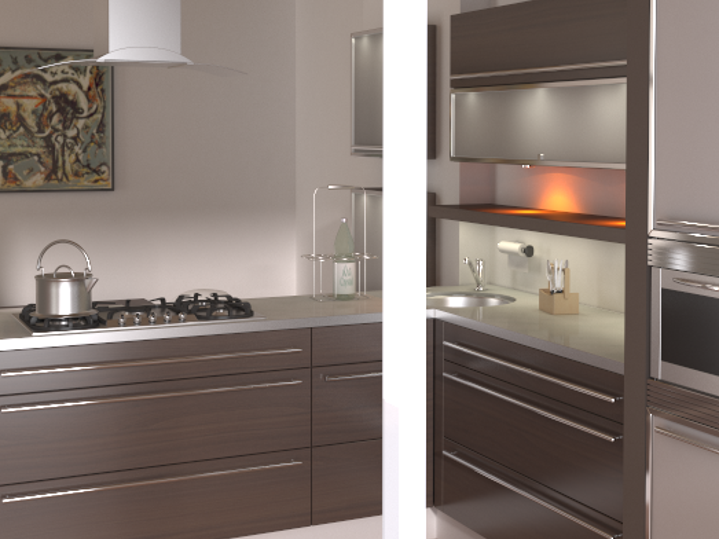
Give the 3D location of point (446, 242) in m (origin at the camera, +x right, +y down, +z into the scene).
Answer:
(0.38, -0.12, 5.38)

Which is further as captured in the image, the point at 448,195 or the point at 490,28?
the point at 448,195

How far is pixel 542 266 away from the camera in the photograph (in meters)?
4.93

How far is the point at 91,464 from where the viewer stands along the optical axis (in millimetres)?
4155

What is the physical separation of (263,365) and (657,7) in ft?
6.32

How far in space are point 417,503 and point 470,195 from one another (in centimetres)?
447

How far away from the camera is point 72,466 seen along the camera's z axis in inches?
163

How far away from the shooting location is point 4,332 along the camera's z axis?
13.6ft

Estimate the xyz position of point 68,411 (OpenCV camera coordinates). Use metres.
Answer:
(-0.94, 0.46, 4.11)

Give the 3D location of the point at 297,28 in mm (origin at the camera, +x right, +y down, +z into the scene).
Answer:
(-378, -1471, 7401)

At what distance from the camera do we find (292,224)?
7.55m

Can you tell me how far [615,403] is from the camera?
11.6ft

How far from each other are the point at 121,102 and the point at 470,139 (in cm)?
294

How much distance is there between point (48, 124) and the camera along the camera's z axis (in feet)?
22.7

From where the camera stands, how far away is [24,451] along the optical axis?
13.3 feet

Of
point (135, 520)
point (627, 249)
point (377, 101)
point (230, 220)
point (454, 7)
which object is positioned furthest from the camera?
point (230, 220)

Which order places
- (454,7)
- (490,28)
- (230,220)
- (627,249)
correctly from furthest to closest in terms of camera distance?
(230,220)
(454,7)
(490,28)
(627,249)

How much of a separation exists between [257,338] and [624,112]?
1.50 m

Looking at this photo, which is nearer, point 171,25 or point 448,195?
point 171,25

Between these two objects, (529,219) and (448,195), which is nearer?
(529,219)

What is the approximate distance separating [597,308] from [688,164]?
1510 mm

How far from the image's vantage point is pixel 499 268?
5.25 metres

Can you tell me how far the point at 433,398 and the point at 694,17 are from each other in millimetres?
2045
